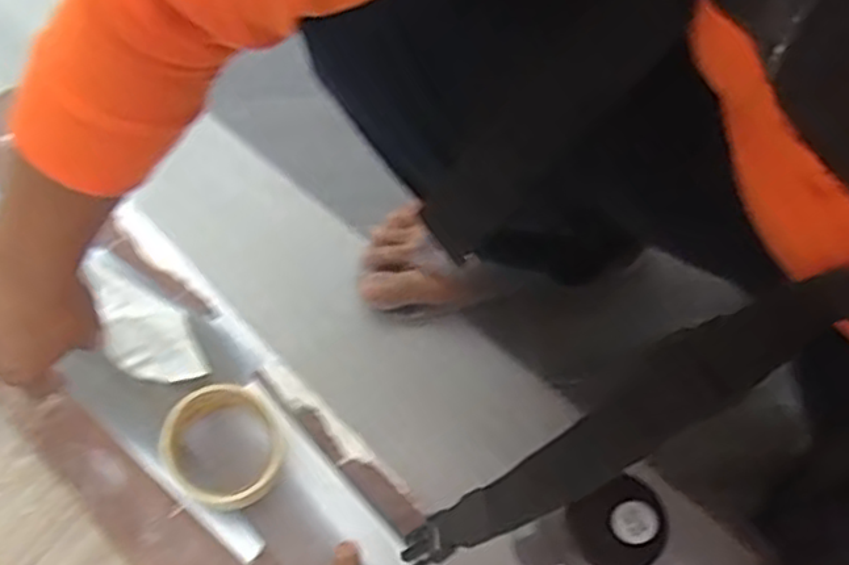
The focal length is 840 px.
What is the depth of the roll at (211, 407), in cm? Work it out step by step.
Endpoints: (224, 382), (224, 512)
Actual size ≈ 10.3 cm
Apparent size = 512 - 382 = 130 px
Distance from the camera = focal length * actual size / apparent size = 840 * 10.3 / 130 = 66.6 cm
